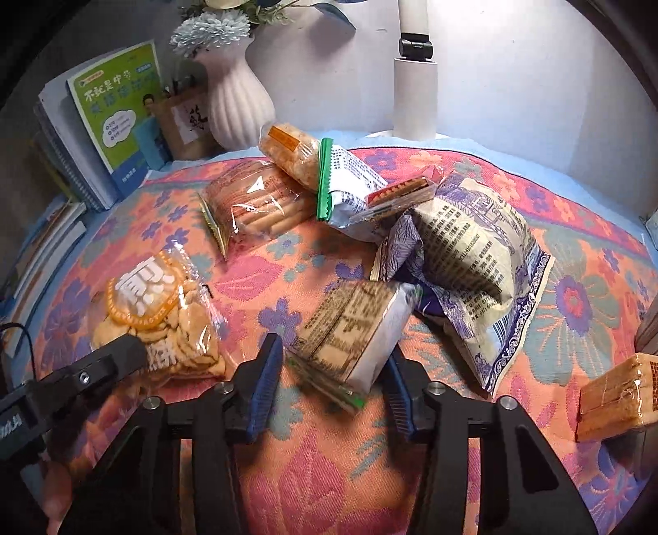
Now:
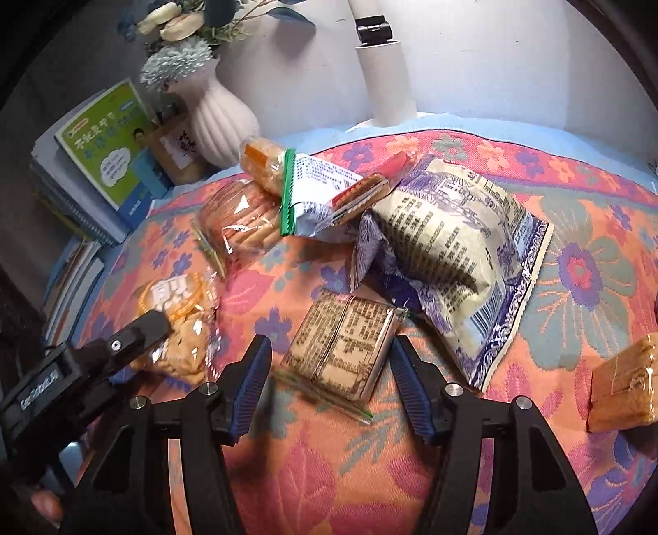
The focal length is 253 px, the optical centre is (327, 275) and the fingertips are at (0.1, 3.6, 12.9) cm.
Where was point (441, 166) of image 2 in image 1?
[475, 185]
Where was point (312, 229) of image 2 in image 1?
[345, 220]
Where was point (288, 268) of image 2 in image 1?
[299, 259]
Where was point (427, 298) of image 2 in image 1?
[450, 305]
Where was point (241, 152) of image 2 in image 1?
[263, 134]
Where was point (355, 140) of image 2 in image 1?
[379, 146]
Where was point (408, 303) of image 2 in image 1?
[429, 308]
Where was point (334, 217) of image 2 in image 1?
[375, 211]
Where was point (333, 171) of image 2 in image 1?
[365, 170]
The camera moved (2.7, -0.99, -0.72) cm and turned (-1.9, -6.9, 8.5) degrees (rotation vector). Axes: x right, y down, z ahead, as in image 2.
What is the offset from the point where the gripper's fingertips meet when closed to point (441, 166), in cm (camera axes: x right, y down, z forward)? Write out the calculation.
In image 1: (475, 185)
Lens distortion: too large to triangulate
Depth by eye ≈ 11.2 cm
Right of the camera ≈ 5.9 cm
Down from the camera ≈ -5.6 cm
From the fingertips = (right, down, depth) − fingertips = (5.9, -5.6, 11.2) − (0.1, 3.6, 12.9) = (5.8, -9.2, -1.7) cm
Is that point where the fingertips would close? no
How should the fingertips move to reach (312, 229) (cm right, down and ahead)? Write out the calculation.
In image 1: (345, 220)
Lens distortion: small
Corrected for the turn = (345, 220) rotated by (1.9, 6.9, -8.5) degrees = (367, 206)
Disparity in x = 367 − 312 = 55 px
Pixels from centre = 367 − 327 = 40 px
Depth = (focal length × move right − pixels from centre × move ahead) / disparity = (253 × 2.7 − 40 × (-0.72)) / 55 = (683.1 − (-28.8)) / 55 = 711.9 / 55 = 12.9 cm
Right of the camera = (x − centre x) × depth / focal length = (312 − 327) × 12.9 / 253 = -0.8 cm
Down from the camera = (y − centre y) × depth / focal length = (229 − 275) × 12.9 / 253 = -2.3 cm
From the fingertips = (right, down, depth) − fingertips = (-0.8, -2.3, 12.9) − (0.1, 3.6, 12.9) = (-0.9, -5.9, 0.0) cm
Is that point where the fingertips would close? no
